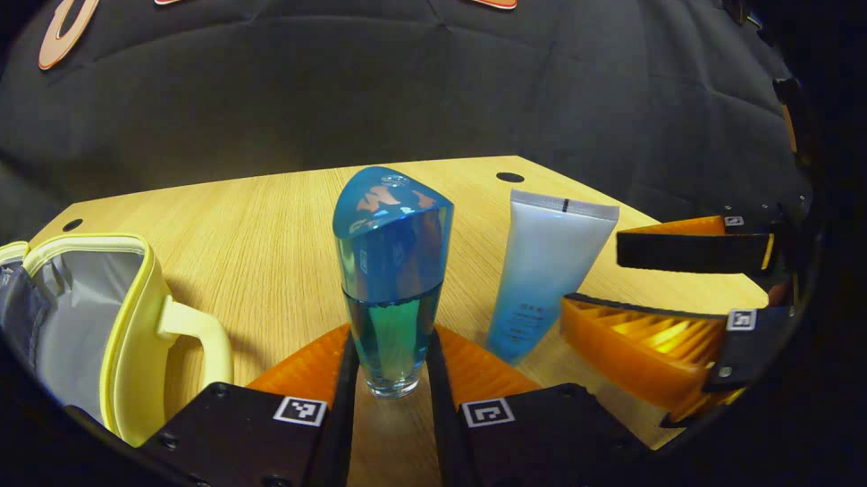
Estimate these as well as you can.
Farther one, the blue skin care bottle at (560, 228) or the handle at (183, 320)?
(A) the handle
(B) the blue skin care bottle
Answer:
(A) the handle
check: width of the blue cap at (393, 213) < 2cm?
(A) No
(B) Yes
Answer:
(A) No
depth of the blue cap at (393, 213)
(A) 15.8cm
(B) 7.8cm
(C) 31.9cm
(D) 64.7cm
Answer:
(B) 7.8cm
